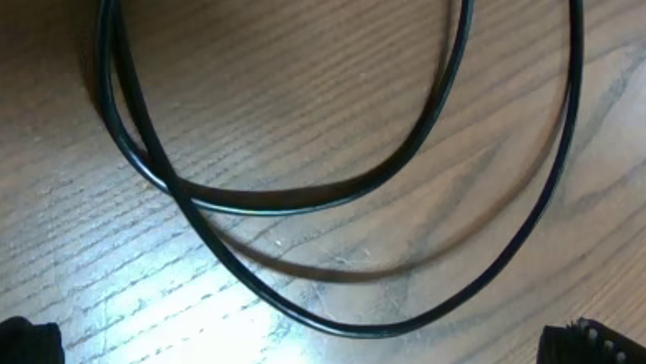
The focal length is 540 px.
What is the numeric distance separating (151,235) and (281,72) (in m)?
0.071

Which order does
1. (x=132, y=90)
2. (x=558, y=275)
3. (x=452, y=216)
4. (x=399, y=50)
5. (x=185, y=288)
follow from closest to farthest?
(x=132, y=90)
(x=185, y=288)
(x=399, y=50)
(x=452, y=216)
(x=558, y=275)

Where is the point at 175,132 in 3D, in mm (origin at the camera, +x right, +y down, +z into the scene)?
(-48, -16, 175)

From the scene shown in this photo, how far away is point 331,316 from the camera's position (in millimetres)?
212

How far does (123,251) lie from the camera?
0.173 meters

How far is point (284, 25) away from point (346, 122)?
42mm

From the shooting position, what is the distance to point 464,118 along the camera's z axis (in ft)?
0.740

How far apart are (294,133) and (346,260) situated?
0.176 ft

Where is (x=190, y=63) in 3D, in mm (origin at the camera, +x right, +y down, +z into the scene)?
(-43, -39, 173)

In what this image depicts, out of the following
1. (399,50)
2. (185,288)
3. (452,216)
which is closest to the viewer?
(185,288)

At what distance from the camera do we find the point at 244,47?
7.10 inches

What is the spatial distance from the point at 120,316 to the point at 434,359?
0.439 feet

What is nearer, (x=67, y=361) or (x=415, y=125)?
(x=67, y=361)

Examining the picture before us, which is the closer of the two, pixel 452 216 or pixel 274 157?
pixel 274 157

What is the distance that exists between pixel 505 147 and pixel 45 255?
0.185m

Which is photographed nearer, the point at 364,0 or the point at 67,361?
the point at 67,361

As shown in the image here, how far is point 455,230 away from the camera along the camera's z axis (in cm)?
23.2

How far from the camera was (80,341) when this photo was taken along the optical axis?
0.172m

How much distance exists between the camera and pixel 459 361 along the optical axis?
0.800 ft

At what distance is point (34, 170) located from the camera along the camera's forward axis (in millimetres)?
158

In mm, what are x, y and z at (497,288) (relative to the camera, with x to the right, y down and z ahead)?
(78, 48, 248)

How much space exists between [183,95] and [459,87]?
11.3 centimetres

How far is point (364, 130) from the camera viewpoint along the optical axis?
0.205 meters
